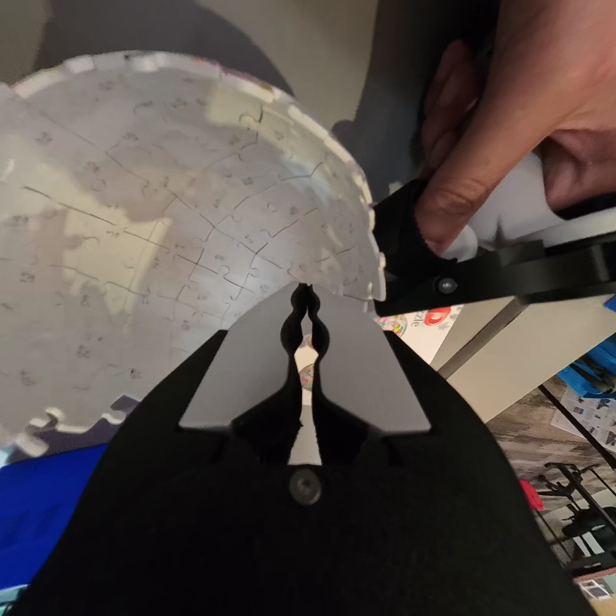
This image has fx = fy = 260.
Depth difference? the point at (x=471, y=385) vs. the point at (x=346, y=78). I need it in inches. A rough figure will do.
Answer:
8
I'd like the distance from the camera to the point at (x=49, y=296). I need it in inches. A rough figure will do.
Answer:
4
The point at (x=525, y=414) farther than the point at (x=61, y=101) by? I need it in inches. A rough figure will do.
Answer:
77
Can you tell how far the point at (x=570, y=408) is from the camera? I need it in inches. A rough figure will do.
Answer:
62
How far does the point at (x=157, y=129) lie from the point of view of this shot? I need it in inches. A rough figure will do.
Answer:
4
